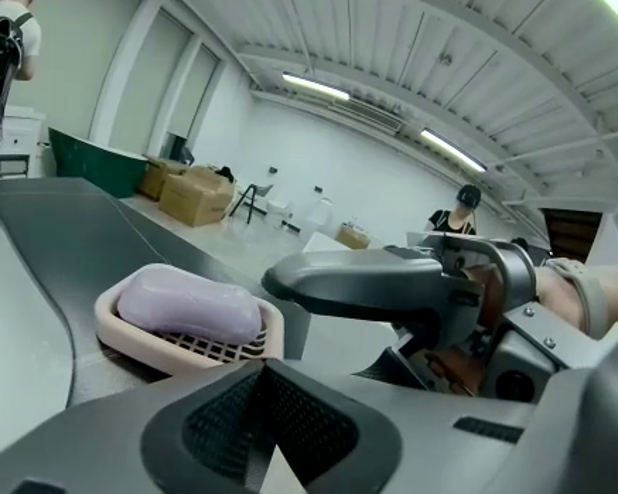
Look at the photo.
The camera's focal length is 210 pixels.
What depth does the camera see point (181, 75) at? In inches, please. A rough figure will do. Looks like 90 in.
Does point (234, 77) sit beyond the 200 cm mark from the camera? yes
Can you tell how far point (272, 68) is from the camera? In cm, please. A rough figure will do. 323 cm from the camera.
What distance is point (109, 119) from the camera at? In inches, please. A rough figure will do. Maybe 65 in.
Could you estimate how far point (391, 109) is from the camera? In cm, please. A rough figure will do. 347 cm or so.
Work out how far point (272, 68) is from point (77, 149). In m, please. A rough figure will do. I get 3.47 m.
